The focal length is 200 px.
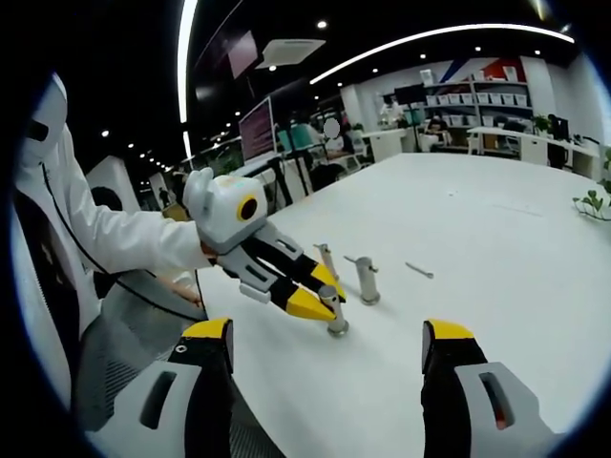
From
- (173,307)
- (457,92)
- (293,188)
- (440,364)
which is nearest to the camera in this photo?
(440,364)

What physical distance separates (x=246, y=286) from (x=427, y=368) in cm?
16.7

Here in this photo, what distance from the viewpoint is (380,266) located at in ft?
0.998

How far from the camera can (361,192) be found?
632 millimetres

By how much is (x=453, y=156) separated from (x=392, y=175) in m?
0.408

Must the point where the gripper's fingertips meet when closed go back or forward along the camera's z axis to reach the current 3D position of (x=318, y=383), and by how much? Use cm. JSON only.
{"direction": "forward", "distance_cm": 4.2}

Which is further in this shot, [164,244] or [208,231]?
[164,244]

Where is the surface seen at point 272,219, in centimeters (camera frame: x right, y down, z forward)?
(-14.5, -4.4, 63.6)

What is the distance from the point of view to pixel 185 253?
22.5cm

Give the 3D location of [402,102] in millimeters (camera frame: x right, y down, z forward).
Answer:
(1601, -2496, 3034)

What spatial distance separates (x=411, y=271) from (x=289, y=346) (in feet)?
0.649

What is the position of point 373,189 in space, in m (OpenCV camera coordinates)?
(0.179, -0.142, 0.626)

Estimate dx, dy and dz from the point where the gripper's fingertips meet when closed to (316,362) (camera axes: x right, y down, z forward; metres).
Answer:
(-0.006, 0.080, 0.066)

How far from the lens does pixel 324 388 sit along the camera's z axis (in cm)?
16.0

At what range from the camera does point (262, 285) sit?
181mm

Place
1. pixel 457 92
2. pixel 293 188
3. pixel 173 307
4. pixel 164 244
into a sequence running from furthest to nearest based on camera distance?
1. pixel 457 92
2. pixel 293 188
3. pixel 173 307
4. pixel 164 244

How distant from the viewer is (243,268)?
18.9cm

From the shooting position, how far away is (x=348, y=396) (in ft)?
0.478

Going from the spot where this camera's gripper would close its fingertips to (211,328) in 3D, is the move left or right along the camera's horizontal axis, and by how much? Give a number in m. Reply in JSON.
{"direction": "left", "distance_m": 0.082}

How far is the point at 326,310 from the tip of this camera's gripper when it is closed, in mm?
57

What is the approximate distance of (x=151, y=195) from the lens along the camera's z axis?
3949mm

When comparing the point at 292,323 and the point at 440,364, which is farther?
the point at 292,323

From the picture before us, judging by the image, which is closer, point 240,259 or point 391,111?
point 240,259

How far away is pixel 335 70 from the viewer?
3.937 meters

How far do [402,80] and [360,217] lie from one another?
232.62 inches

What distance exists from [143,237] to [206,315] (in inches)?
7.03

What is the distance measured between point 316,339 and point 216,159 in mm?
5268
